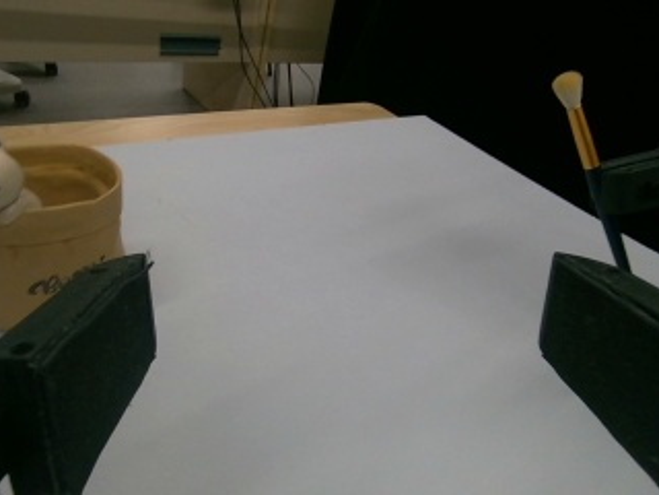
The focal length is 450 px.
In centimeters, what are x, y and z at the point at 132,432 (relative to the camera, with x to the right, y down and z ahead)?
(-9.3, 8.7, 20.5)

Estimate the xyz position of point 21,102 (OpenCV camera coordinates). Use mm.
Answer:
(-1139, -538, 1574)

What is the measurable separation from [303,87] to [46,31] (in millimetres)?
1049

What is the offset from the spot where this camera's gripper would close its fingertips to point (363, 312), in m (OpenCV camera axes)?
(0.021, 0.037, 0.195)

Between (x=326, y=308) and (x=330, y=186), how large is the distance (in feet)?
0.554

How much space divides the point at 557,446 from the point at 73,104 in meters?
1.945

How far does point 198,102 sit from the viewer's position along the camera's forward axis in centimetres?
199.4

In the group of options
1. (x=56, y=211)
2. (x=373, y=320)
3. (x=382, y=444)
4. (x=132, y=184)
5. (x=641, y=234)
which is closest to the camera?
(x=56, y=211)

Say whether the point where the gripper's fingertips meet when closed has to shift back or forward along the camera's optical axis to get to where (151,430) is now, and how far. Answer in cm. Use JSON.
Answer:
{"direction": "forward", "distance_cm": 9.3}

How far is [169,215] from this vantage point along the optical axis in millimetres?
342

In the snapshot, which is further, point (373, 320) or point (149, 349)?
point (373, 320)

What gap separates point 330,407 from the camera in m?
0.243

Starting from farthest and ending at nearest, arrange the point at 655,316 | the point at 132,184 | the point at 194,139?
1. the point at 194,139
2. the point at 132,184
3. the point at 655,316

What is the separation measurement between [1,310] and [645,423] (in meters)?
0.261

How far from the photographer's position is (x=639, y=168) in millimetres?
245

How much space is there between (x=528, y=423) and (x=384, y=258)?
154 millimetres

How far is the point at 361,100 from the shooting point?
1.582m

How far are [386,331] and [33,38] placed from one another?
53.72 inches

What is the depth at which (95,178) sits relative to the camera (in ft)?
0.822

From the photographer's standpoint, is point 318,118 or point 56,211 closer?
point 56,211

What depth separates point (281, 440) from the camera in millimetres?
221

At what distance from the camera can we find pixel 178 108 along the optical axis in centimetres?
189.1

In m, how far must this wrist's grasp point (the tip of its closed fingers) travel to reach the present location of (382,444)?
0.154

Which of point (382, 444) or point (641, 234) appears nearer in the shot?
point (382, 444)

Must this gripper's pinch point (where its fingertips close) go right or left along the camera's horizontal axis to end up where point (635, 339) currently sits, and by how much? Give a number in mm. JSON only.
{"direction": "right", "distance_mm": 46}

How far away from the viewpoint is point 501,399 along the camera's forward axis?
0.279 m

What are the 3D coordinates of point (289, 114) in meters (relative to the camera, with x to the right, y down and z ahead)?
(-0.056, -0.183, 0.613)
